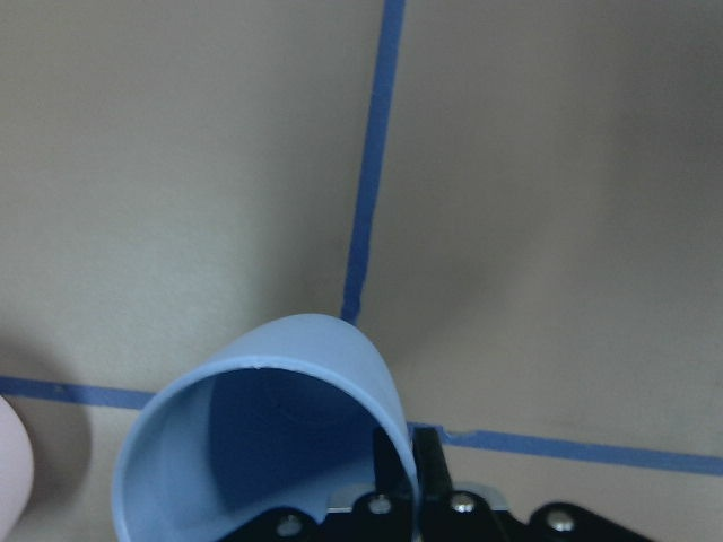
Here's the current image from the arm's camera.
Prompt: At what distance from the camera does pixel 306,54 appear? (in cm) Reply in plain English.
Response: 24 centimetres, roughly.

Prompt: At what distance from the camera does pixel 264,332 appear? (in cm) Reply in plain English.
Response: 19 centimetres, roughly.

Prompt: At what distance from the camera does pixel 491,438 appear? (in cm) Reply in plain English.
Response: 26 centimetres, roughly.

Prompt: At what distance from the camera does pixel 109,383 appear? (in cm) Reply in plain English.
Response: 26 centimetres, roughly.

Prompt: At what distance from the camera does pixel 687,505 appear? (in cm) Reply in plain English.
Response: 27 centimetres, roughly.

Prompt: At what distance from the camera does pixel 375,151 appear? (in cm) Reply in plain English.
Response: 25 centimetres, roughly.

